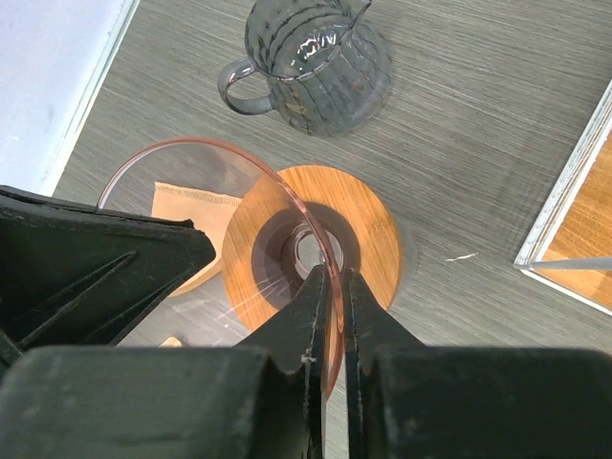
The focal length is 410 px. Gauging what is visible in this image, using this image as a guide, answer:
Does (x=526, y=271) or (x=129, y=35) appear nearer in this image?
(x=526, y=271)

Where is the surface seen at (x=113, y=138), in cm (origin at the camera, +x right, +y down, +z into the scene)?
(-20.5, -9.8, 46.3)

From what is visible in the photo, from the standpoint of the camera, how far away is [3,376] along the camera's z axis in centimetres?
13.5

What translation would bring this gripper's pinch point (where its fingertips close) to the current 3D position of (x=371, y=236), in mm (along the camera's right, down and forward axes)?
(21, -14, 50)

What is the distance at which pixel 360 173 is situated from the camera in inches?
14.05

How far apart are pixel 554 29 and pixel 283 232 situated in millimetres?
278

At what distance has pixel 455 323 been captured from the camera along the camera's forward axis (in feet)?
1.045

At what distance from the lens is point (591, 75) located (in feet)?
0.964

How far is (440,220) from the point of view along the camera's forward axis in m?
0.329

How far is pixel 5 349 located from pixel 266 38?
10.18 inches

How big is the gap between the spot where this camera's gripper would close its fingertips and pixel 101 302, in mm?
91

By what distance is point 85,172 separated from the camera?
1.555 ft

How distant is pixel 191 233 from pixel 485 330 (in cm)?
23.9

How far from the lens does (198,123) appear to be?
0.424 m

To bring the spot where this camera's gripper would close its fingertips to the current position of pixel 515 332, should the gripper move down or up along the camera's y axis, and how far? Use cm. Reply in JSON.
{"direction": "down", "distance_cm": 6.2}

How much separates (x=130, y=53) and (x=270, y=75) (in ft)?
0.807

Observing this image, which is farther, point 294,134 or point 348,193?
point 294,134

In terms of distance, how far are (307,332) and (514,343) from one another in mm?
275

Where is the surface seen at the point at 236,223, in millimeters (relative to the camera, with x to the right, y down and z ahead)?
(-34, -3, 209)

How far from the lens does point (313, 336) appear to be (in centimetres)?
8.5

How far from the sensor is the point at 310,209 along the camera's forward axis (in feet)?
0.677

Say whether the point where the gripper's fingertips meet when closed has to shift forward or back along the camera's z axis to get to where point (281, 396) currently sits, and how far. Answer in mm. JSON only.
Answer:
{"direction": "back", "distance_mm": 103}

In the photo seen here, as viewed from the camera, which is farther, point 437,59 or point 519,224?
point 437,59

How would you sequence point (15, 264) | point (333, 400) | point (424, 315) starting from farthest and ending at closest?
point (333, 400) > point (424, 315) > point (15, 264)

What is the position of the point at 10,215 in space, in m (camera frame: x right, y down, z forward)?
(-0.090, -0.004, 0.135)

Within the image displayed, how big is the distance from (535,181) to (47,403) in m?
0.339

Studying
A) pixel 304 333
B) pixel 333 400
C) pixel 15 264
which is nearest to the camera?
pixel 304 333
